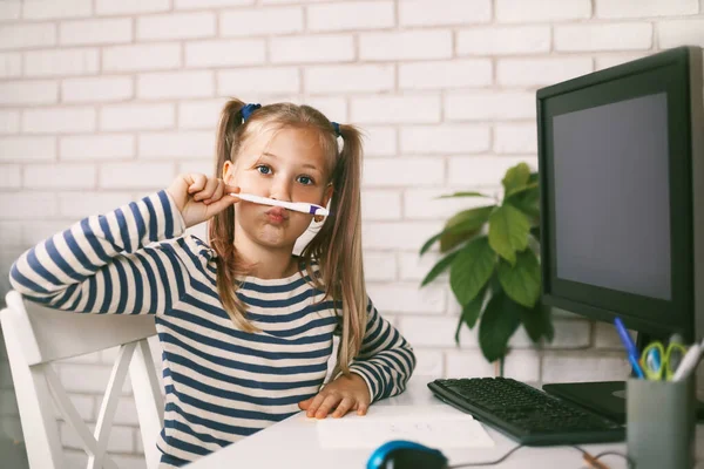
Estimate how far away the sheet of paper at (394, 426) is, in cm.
91.7
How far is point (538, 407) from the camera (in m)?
0.921
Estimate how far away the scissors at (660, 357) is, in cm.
69.0
